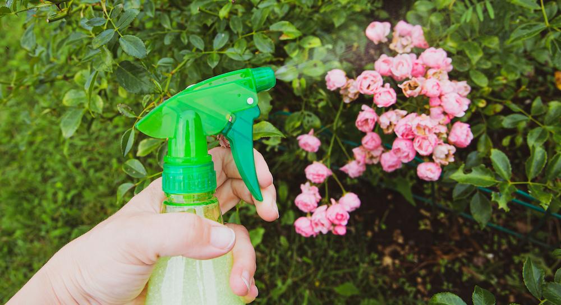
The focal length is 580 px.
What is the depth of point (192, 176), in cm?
35.0
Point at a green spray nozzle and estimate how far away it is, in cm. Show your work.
Pixel: (208, 120)
Endpoints: (162, 184), (262, 67)
Apparent span = sqrt((262 - 162)**2 + (184 - 67)**2) = 154 px
Actual span ~ 9.7 cm
Distance = focal length * actual span / apparent span = 580 * 9.7 / 154 = 36.5 cm
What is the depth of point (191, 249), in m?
0.353
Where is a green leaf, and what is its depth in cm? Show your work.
Pixel: (475, 176)
Endpoints: (450, 175), (496, 180)
Apparent span = sqrt((496 - 450)**2 + (180 - 175)**2) = 46 px
Actual span ~ 3.8 cm
Distance = focal length * actual span / apparent span = 580 * 3.8 / 46 = 47.9 cm
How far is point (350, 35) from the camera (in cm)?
60.8
